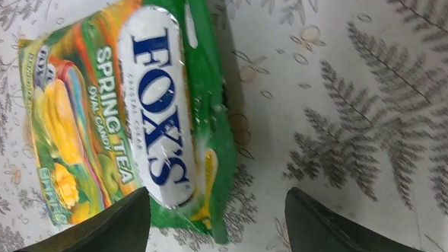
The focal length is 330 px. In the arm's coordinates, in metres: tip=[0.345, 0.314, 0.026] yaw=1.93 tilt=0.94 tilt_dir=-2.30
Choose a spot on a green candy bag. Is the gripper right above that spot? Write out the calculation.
Green candy bag: pixel (122, 71)
Spot straight below the gripper: (221, 194)
Offset right in the image ≈ -0.052 m
Offset up in the image ≈ 0.059 m
Image right, in the arm's axes = (cos(yaw), sin(yaw)) = (cos(1.93), sin(1.93)) = (-0.352, 0.936)
Image up, in the arm's axes = (-sin(yaw), cos(yaw)) = (-0.936, -0.352)
Move = offset right × image right + offset up × image up = -0.052 × (-0.352, 0.936) + 0.059 × (-0.936, -0.352) = (-0.037, -0.069) m
Goal = tip + move = (0.345, 0.314) + (-0.037, -0.069) = (0.308, 0.245) m
Length of the move = √((-0.037)² + (-0.069)²) = 0.078 m
Lined up (within 0.02 m)? 0.078 ≥ 0.02, so no
